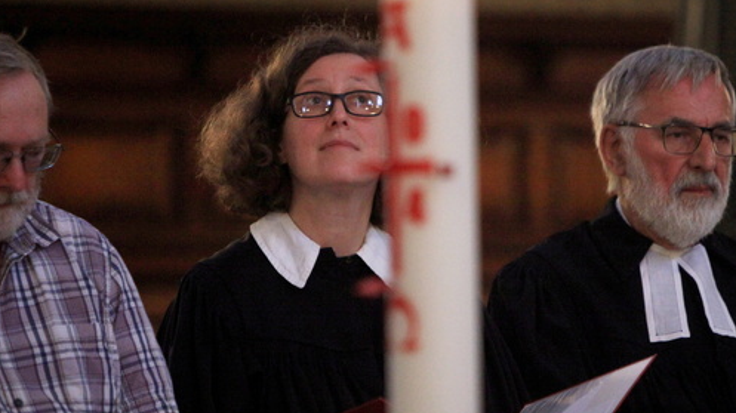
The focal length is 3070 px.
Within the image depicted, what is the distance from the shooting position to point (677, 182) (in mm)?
6248

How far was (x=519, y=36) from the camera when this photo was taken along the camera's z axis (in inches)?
711

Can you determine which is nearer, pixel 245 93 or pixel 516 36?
pixel 245 93

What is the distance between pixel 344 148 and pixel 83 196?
38.1ft

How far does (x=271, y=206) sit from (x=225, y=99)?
41 centimetres

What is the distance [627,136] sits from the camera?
6425mm

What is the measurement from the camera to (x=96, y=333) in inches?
209

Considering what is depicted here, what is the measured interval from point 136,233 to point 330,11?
1672mm

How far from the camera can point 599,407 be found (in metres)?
3.77

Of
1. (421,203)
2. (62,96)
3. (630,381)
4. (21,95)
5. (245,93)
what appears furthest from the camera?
(62,96)

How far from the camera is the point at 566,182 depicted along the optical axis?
18319 millimetres

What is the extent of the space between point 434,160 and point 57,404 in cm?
267

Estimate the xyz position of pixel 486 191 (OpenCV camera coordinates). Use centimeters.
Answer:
(71, -9, 1832)

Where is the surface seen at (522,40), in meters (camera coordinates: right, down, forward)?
(0.91, -0.98, 18.16)

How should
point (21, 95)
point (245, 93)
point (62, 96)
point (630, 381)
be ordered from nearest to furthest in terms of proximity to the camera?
point (630, 381), point (21, 95), point (245, 93), point (62, 96)

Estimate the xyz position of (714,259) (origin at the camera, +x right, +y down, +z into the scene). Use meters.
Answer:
(0.73, 0.11, 6.46)

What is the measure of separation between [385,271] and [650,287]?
0.71 meters

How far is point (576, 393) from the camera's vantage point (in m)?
3.97

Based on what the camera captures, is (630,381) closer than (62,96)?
Yes

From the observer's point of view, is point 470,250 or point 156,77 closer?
point 470,250

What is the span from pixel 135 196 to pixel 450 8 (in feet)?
49.0

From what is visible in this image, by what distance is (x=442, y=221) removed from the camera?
8.39 feet

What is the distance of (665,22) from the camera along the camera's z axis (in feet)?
59.2
